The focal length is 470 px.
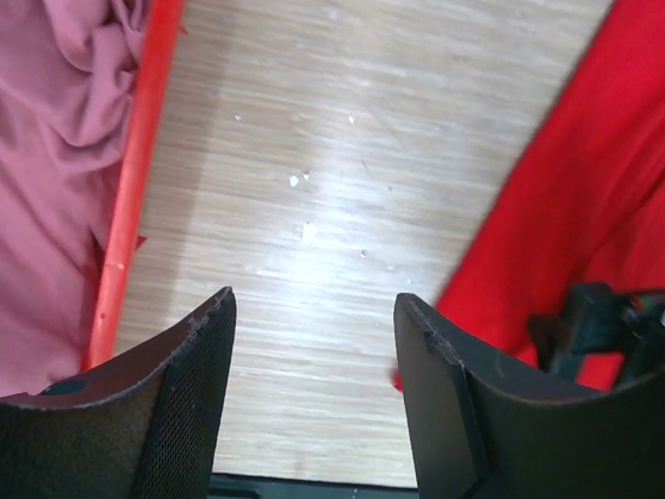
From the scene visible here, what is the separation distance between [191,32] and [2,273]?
0.640ft

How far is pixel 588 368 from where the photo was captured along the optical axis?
0.397 meters

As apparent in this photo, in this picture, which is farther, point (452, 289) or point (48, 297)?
point (452, 289)

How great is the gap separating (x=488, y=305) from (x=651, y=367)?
127 millimetres

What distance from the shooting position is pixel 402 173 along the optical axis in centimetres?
35.6

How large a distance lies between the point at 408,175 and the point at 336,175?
2.16 inches

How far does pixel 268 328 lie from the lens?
0.376 metres

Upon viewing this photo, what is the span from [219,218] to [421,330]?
261 mm

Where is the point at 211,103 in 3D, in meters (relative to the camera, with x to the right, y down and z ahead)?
(-0.086, -0.104, 0.328)

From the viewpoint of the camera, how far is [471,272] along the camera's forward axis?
376mm

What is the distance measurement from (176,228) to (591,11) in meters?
0.346

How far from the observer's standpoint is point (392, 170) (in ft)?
1.163

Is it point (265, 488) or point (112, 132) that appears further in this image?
point (265, 488)

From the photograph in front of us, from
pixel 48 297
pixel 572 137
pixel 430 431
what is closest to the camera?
pixel 430 431

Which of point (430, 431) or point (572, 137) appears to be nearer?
point (430, 431)

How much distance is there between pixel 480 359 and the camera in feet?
0.299

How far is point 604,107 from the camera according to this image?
354 millimetres

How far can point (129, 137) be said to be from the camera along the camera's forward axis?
0.252 meters

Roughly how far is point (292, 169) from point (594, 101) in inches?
9.24

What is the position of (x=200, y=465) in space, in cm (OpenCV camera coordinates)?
(-3.0, 4.8, 10.5)

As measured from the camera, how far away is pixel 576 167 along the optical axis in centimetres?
36.4

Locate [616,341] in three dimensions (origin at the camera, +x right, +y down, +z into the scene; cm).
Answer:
(18.1, 5.8, 29.7)

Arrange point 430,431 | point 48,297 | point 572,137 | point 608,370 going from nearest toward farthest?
point 430,431 < point 48,297 < point 572,137 < point 608,370
